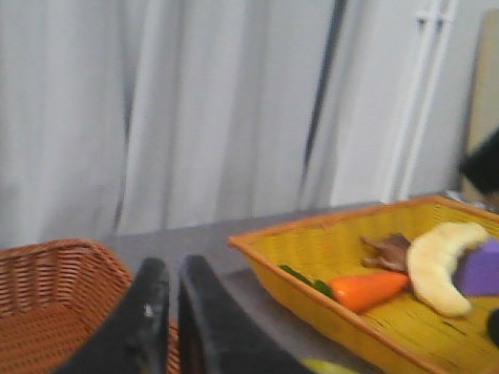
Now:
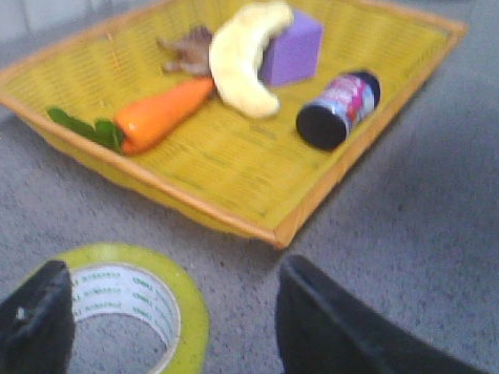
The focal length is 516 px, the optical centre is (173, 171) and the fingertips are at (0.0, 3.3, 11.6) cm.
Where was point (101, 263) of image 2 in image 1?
[326, 372]
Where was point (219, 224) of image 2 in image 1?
out of view
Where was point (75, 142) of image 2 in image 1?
[303, 288]
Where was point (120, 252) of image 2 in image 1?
[339, 370]
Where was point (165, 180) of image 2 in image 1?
[376, 327]
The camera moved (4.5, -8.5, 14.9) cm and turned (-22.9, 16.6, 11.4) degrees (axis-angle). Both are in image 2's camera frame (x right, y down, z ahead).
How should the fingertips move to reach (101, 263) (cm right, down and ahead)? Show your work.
Match in image 1: (326, 372)
Lens distortion: small
Corrected for the turn = (326, 372) rotated by (22.9, -16.6, -11.4) degrees = (180, 136)
Parallax in y = 136 - 263 = -127 px
Pixels from centre = 136 - 171 = -35 px
Depth = (focal length * move down - pixels from centre * move ahead) / parallax = (516 * (-8.5) - (-35) * 14.9) / (-127) = (-4386 - (-521.5)) / (-127) = -3864.5 / (-127) = 30.4 cm
Right of the camera = (x - centre x) * depth / focal length = (101 - 173) * 30.4 / 516 = -4.2 cm
Down from the camera = (y - centre y) * depth / focal length = (263 - 171) * 30.4 / 516 = 5.4 cm
From the fingertips = (right, down, depth) - fingertips = (-4.2, 5.4, 30.4) - (0.0, 3.3, 11.6) = (-4.2, 2.1, 18.8) cm
Would closing now pinch that exact spot? no
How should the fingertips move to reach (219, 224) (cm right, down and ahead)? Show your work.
Match in image 1: out of view, so can't triangulate
Depth by eye ≈ 34.2 cm
Right of the camera = (x - centre x) * depth / focal length = (219 - 173) * 34.2 / 516 = 3.0 cm
Down from the camera = (y - centre y) * depth / focal length = (224 - 171) * 34.2 / 516 = 3.5 cm
From the fingertips = (right, down, depth) - fingertips = (3.0, 3.5, 34.2) - (0.0, 3.3, 11.6) = (3.0, 0.2, 22.6) cm
Would closing now pinch that exact spot? no
